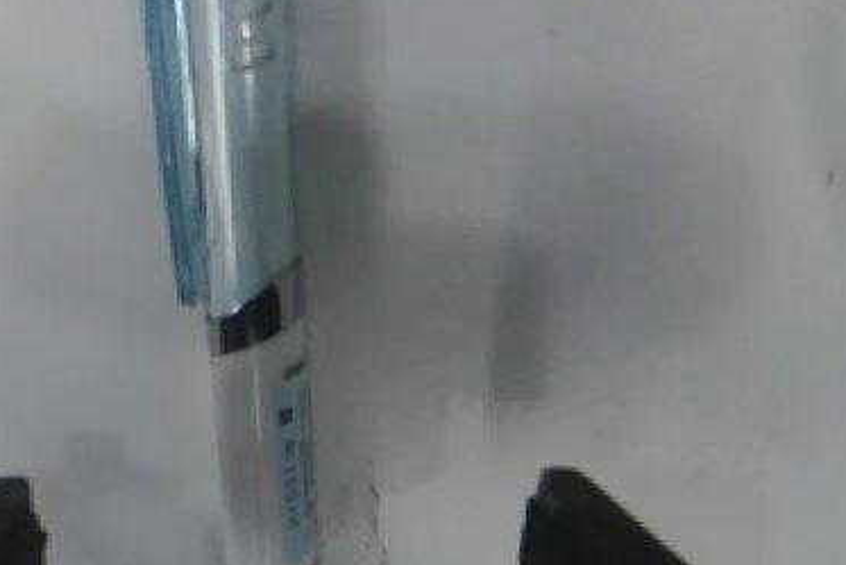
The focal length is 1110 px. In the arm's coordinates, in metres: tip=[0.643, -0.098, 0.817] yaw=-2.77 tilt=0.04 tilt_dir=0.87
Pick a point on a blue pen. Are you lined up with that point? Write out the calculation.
Blue pen: pixel (248, 318)
Spot straight below the gripper: (276, 438)
Gap right in the image: about -0.004 m
Gap up in the image: about 0.015 m
Image right, in the arm's axes = (cos(yaw), sin(yaw)) = (cos(-2.77), sin(-2.77)) = (-0.932, -0.363)
Image up, in the arm's axes = (-sin(yaw), cos(yaw)) = (0.363, -0.932)
Move = gap right * image right + gap up * image up = -0.004 * (-0.932, -0.363) + 0.015 * (0.363, -0.932) = (0.009, -0.013) m
Goal = tip + move = (0.643, -0.098) + (0.009, -0.013) = (0.652, -0.111) m
Distance to move = sqrt(0.009^2 + (-0.013)^2) = 0.016 m
Lined up (within 0.02 m)? 0.016 < 0.02, so yes
